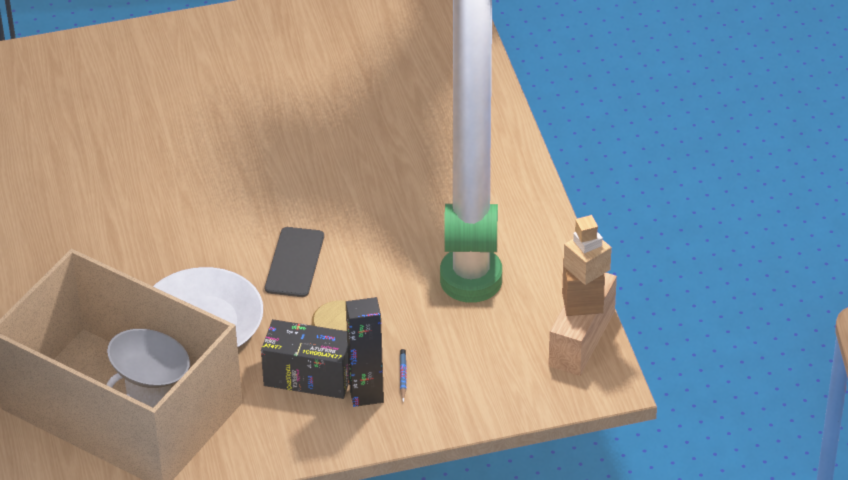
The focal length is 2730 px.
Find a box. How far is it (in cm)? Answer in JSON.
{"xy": [365, 351], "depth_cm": 399.8}
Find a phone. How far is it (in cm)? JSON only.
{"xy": [294, 262], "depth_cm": 428.5}
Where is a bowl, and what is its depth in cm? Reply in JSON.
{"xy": [148, 358], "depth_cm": 401.8}
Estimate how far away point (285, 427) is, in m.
4.053
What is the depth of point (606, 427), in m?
4.077
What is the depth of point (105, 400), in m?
3.903
